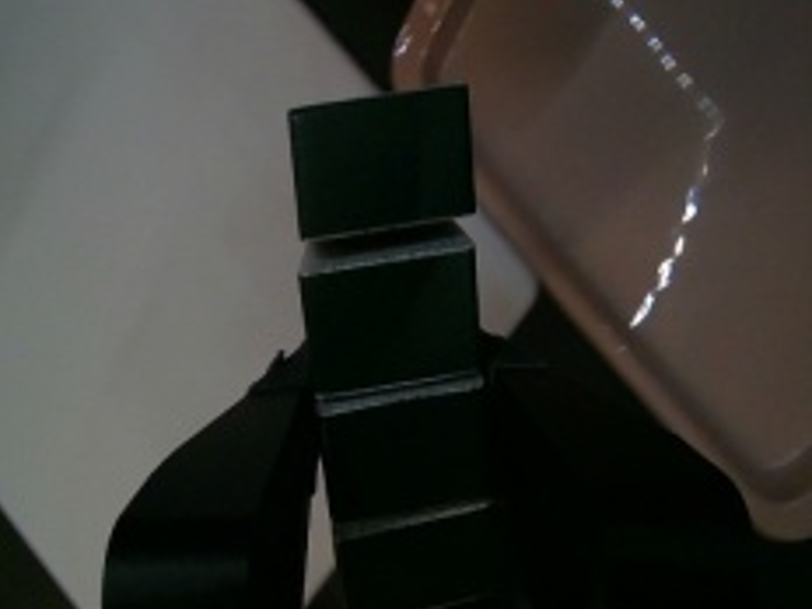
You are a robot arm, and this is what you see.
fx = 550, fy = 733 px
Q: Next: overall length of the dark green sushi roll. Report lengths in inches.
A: approximately 1.3 inches
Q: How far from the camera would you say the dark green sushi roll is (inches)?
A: approximately 4.2 inches
